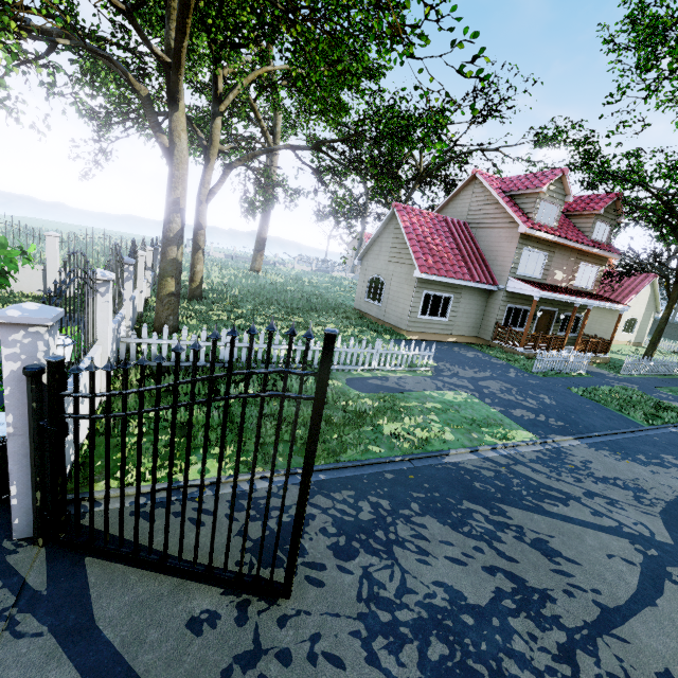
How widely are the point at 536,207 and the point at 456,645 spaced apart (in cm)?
1894

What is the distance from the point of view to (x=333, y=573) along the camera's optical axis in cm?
399

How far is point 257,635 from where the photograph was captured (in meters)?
3.23

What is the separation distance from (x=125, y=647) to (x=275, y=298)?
19.2 metres

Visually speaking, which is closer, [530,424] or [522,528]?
[522,528]

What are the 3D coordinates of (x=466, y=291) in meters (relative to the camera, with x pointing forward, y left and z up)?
(18.02, -6.78, 2.51)

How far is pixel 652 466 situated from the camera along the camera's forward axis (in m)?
8.22

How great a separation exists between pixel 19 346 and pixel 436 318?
655 inches

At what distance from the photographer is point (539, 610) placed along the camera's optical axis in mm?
3977

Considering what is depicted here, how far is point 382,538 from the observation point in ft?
15.2

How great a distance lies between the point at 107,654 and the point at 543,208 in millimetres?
21340

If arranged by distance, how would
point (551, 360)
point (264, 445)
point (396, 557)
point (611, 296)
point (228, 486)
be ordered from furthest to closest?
point (611, 296) > point (551, 360) > point (264, 445) > point (228, 486) > point (396, 557)

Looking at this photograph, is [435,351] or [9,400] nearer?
[9,400]

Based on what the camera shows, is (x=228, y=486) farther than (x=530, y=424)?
No

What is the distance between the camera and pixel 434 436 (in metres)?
7.76

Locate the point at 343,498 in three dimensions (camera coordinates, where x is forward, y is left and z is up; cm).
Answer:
(528, -7, -248)

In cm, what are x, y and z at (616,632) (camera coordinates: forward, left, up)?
(387, -316, -335)

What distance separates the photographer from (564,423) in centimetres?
996

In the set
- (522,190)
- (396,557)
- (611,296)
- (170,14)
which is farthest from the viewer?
(611,296)

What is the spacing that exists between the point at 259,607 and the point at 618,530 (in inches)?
233

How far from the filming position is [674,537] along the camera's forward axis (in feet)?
18.8

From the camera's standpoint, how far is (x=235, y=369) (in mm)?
9383

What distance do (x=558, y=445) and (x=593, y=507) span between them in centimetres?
258
